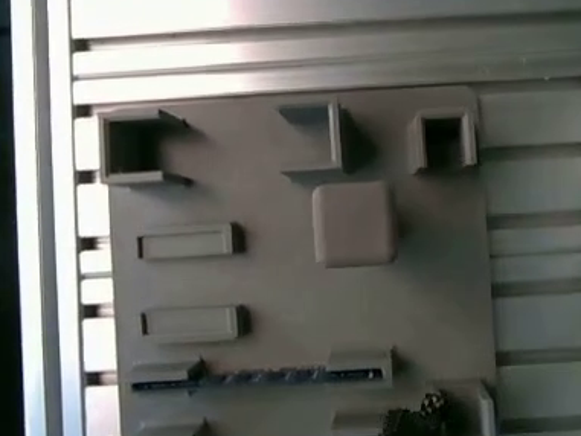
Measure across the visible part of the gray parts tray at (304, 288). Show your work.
True size ≈ 21.5 cm
Opposite edges: (115, 288), (488, 264)
Size in the image = √((488 − 115)² + (288 − 264)²) = 374 px
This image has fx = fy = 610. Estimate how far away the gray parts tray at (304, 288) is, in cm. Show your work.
Depth = focal length × true size ÷ size in the image = 610 × 21.5 ÷ 374 = 35.1 cm
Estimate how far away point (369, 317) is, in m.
0.345
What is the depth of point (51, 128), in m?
0.359
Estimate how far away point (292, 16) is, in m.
0.357
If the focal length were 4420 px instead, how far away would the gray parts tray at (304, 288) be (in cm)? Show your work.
Depth = focal length × true size ÷ size in the image = 4420 × 21.5 ÷ 374 = 254.1 cm
